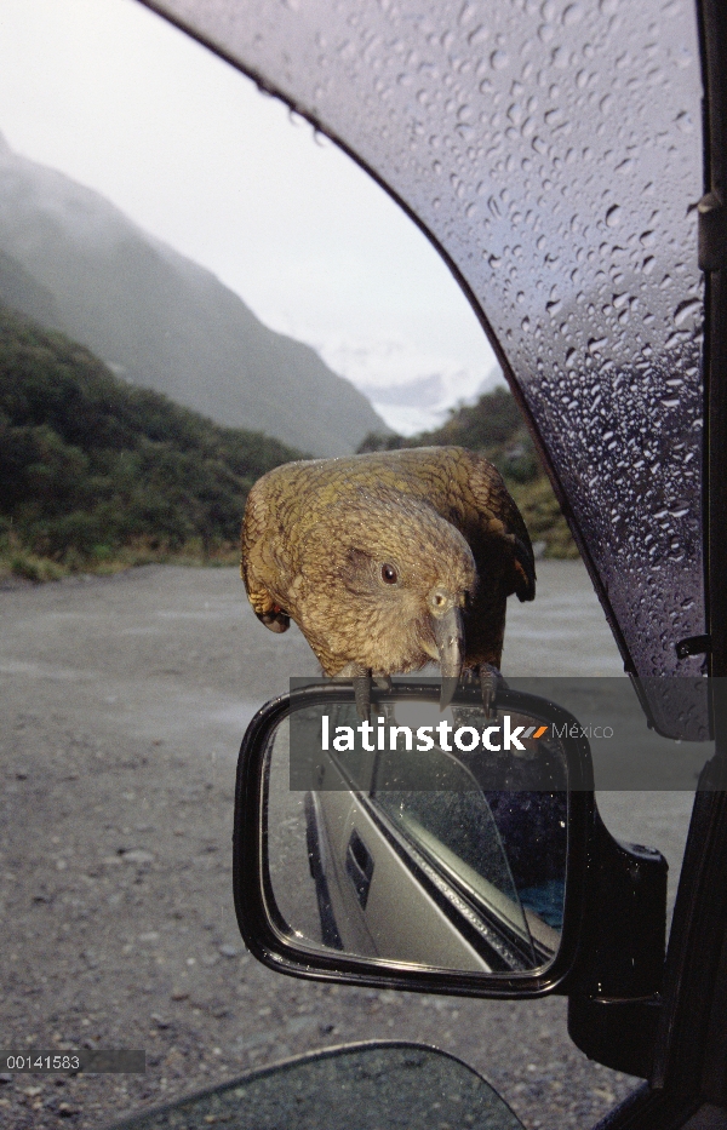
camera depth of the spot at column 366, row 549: 63.5 cm.
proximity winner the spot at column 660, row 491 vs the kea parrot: The spot at column 660, row 491.
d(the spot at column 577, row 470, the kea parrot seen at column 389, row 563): 17.7 cm.
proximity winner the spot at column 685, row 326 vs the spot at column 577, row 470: The spot at column 685, row 326.
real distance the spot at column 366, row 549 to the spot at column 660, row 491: 23.0 cm.
